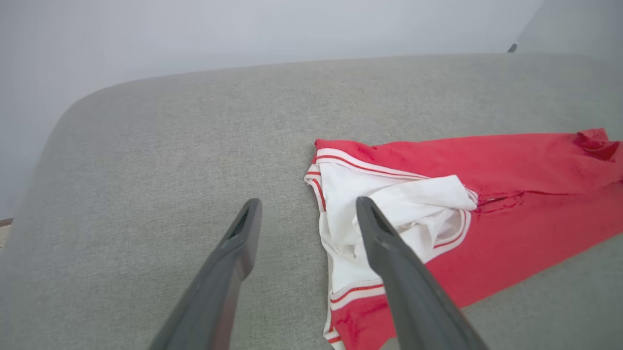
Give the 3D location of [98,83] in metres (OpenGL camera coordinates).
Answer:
(-0.442, 0.179, -0.482)

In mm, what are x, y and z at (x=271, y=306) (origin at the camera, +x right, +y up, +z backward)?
(-33, -118, -203)

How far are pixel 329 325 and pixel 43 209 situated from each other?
330 millimetres

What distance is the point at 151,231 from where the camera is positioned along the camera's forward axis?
0.765ft

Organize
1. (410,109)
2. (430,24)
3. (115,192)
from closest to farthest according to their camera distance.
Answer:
(115,192)
(410,109)
(430,24)

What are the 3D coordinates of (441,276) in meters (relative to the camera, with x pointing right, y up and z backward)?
(0.120, -0.099, -0.215)

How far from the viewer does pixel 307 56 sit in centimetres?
56.3

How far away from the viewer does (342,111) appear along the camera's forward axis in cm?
32.3

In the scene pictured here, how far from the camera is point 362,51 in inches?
22.88

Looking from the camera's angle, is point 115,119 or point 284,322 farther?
point 115,119

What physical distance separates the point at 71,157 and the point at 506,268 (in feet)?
1.667

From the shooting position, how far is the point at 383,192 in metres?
0.223

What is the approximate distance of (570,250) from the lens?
23.6 centimetres

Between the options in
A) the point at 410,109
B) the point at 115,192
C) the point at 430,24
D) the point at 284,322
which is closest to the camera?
the point at 284,322

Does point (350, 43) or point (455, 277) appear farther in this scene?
point (350, 43)

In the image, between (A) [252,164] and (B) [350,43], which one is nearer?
(A) [252,164]

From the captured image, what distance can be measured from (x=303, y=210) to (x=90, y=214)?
0.225 m

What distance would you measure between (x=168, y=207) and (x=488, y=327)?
12.90 inches

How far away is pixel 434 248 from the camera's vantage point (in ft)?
0.695

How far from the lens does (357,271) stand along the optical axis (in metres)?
0.201

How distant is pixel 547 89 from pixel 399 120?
286 millimetres

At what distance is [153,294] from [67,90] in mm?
531

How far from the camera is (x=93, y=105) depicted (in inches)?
13.47
